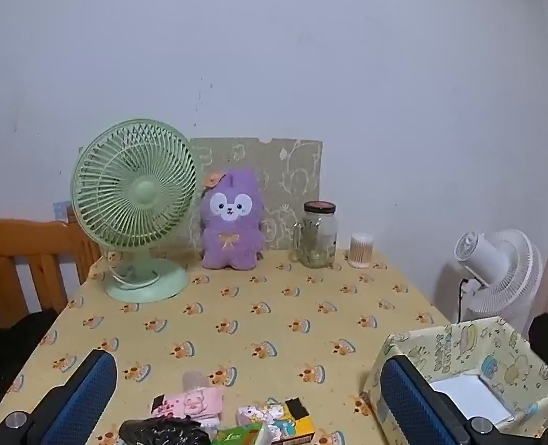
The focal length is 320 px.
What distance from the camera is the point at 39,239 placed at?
0.665 meters

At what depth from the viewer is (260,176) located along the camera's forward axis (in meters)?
0.757

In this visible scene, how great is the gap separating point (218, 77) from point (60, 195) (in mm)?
483

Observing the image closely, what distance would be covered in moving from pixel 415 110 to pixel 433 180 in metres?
0.204

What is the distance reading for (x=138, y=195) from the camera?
442 millimetres

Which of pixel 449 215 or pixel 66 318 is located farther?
pixel 449 215

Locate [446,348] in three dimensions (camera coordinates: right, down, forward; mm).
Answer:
(212, 143, 323)

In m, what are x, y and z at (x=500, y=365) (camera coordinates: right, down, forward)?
(0.303, 0.172, 0.308)

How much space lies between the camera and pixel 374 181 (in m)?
0.802

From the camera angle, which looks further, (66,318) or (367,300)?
(367,300)

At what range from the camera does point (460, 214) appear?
873 mm

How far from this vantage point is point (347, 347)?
1.431 feet

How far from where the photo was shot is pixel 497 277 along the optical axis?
0.713 meters

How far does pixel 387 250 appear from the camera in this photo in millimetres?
864

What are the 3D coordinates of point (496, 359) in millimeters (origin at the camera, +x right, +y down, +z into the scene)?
(301, 167, 317)

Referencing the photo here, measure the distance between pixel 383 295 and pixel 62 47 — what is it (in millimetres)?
933

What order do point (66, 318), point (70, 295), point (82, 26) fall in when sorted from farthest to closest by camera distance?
point (70, 295), point (82, 26), point (66, 318)

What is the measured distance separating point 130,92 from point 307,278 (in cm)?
58.1

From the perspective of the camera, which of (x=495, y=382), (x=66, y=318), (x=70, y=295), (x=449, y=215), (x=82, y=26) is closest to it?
(x=495, y=382)

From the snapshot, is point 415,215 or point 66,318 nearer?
point 66,318

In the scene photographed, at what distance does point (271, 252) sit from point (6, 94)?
83.2 centimetres

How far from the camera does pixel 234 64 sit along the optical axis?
0.672m

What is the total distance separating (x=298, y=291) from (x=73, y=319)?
1.374 feet
